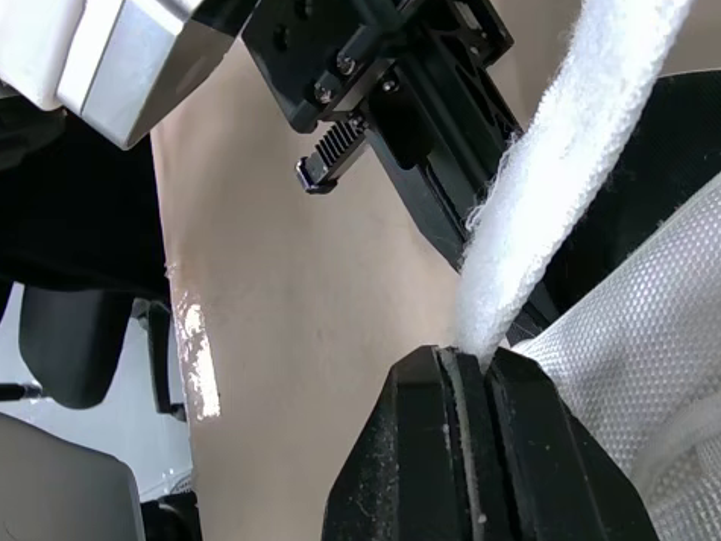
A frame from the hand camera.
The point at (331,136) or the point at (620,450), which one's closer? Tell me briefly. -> It looks like the point at (620,450) is nearer.
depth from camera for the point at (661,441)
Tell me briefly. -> I'd estimate 8.7 cm.
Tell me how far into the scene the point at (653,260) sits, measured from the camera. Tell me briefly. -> The camera is 9.8 cm from the point at (653,260).
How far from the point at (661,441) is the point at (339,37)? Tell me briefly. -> About 9.9 cm, straight-line.
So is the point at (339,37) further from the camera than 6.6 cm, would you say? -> Yes.
